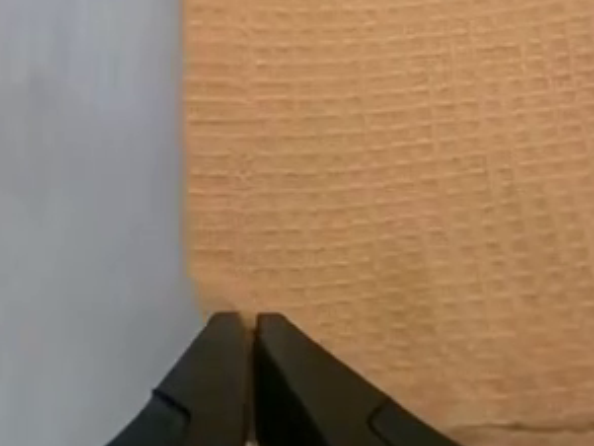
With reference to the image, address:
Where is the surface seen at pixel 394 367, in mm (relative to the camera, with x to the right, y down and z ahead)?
(18, 27, 128)

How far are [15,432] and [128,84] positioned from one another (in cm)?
8.2

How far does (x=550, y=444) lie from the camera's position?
12.7cm

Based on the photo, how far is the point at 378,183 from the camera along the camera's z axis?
0.438 feet

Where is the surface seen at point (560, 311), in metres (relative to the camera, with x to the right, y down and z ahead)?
(0.048, 0.016, 0.129)

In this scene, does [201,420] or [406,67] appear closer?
[201,420]

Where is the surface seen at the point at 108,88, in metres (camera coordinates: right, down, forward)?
(-0.042, -0.030, 0.141)

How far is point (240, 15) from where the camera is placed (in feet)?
0.45

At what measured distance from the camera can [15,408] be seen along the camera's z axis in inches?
5.44

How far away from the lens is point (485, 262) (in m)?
0.13

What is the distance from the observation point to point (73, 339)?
13.8cm

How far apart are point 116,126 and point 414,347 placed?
77 mm

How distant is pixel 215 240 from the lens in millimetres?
133

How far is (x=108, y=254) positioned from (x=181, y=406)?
0.07 m

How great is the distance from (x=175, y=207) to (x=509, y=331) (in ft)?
0.23

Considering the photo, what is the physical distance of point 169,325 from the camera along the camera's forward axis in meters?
0.14

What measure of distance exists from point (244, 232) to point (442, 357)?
0.146 feet

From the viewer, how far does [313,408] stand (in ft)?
0.24

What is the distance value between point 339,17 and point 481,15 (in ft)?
0.09

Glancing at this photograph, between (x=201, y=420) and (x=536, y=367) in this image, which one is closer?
(x=201, y=420)
